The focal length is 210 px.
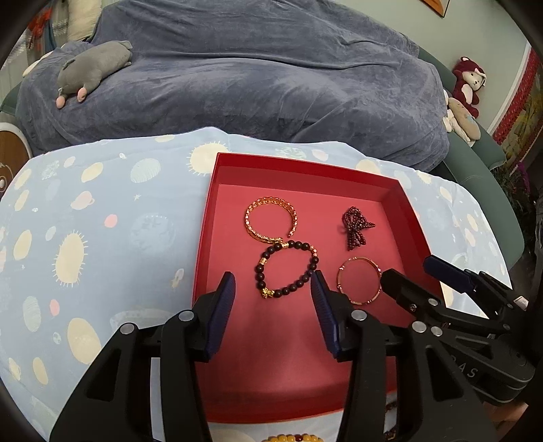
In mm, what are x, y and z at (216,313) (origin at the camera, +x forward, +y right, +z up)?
(84, -25, -41)

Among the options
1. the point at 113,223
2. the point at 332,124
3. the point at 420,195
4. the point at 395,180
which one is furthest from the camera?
the point at 332,124

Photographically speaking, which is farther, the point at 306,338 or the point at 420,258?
the point at 420,258

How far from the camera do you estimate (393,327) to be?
7.1 centimetres

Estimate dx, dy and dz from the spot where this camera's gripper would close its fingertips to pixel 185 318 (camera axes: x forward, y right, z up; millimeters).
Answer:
(-57, -35, -5)

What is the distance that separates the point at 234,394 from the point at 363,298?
15.9 centimetres

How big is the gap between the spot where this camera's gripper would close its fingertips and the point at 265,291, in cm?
5.8

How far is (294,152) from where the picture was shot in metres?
0.311

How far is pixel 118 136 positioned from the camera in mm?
570

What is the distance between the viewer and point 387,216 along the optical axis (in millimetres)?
270

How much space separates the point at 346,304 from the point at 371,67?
4.053 ft

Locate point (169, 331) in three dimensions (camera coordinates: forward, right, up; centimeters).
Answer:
(6.4, -3.9, -4.2)

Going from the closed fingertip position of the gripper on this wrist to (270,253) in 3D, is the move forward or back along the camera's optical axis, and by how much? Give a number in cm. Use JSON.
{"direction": "forward", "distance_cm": 7.6}

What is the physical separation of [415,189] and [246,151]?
0.330m

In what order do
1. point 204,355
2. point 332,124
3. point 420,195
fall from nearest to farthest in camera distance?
point 204,355, point 420,195, point 332,124

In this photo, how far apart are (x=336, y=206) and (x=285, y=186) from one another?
7.1 centimetres

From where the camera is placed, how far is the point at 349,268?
21.6 centimetres

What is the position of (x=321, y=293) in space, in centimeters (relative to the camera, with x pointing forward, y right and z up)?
(9.7, 2.4, -3.6)

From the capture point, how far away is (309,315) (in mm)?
180

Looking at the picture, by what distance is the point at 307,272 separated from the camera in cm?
20.3

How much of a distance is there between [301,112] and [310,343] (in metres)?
0.701

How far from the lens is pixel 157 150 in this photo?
0.268 m

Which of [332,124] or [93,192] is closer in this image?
[93,192]

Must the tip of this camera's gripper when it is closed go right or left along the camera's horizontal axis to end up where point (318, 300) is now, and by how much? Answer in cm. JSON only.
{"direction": "right", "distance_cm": 2.4}

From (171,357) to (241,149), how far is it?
28.8cm

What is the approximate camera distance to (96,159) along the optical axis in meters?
0.238
